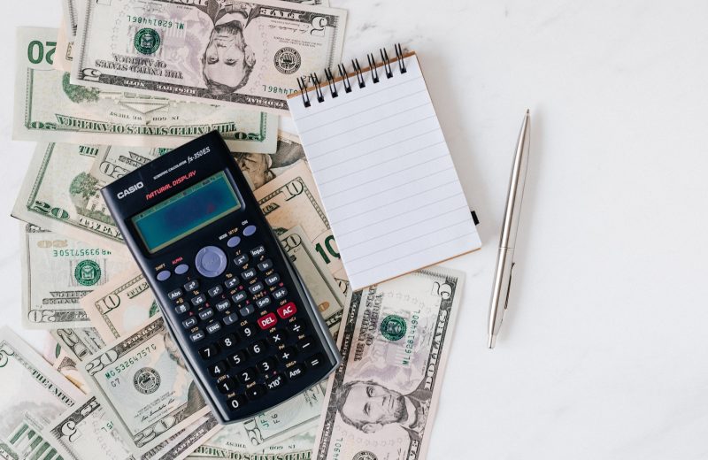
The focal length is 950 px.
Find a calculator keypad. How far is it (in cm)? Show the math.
Location: (243, 321)
Edges: (210, 247), (273, 390)
Span in pixels = √((273 − 210)² + (390 − 247)²) = 156 px
Actual span ≈ 9.1 cm
Distance = focal length × actual span ÷ span in pixels = 950 × 9.1 ÷ 156 = 55.4 cm
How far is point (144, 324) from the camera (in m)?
0.580
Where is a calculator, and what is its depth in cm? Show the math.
Location: (220, 279)
Edges: (159, 157), (287, 399)
Span in pixels = √((287 − 159)² + (399 − 157)²) = 274 px
Actual span ≈ 15.8 cm
Distance = focal length × actual span ÷ span in pixels = 950 × 15.8 ÷ 274 = 54.8 cm
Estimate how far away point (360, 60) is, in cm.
57.2
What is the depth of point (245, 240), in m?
0.551
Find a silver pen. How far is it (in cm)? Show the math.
Location: (509, 233)
Edges: (491, 348), (527, 111)
Span in pixels = √((527 − 491)² + (348 − 111)²) = 240 px
Actual span ≈ 14.4 cm
Distance = focal length × actual span ÷ span in pixels = 950 × 14.4 ÷ 240 = 57.0 cm
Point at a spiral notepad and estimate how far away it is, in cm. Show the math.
Location: (383, 169)
Edges: (341, 65), (417, 268)
Span in pixels = √((417 − 341)² + (268 − 65)²) = 217 px
Actual span ≈ 13.0 cm
Distance = focal length × actual span ÷ span in pixels = 950 × 13.0 ÷ 217 = 56.9 cm
